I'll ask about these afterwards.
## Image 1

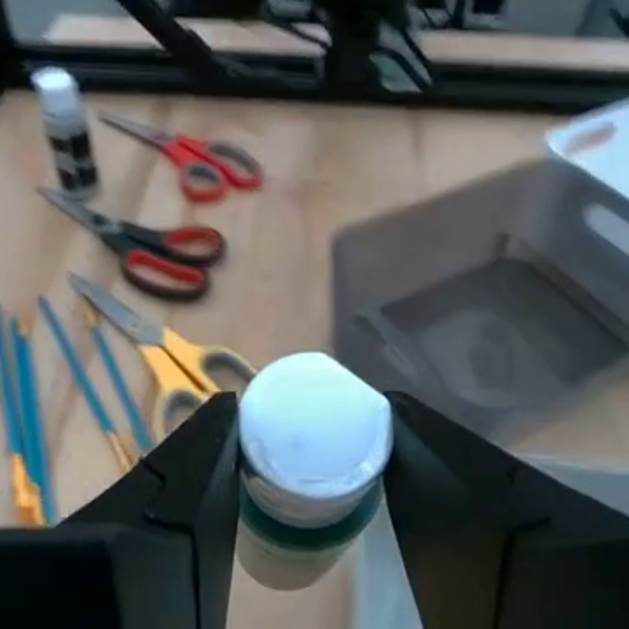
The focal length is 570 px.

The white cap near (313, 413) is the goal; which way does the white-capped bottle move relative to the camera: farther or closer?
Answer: closer
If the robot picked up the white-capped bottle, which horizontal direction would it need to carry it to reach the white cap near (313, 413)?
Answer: right
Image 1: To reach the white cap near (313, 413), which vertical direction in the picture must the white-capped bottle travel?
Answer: down
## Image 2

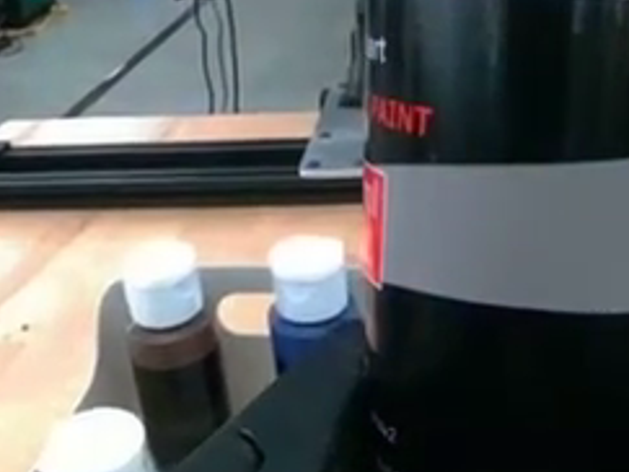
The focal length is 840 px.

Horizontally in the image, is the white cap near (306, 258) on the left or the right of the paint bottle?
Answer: right
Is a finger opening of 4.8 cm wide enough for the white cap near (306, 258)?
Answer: Yes.
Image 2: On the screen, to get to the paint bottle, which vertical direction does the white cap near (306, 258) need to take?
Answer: down
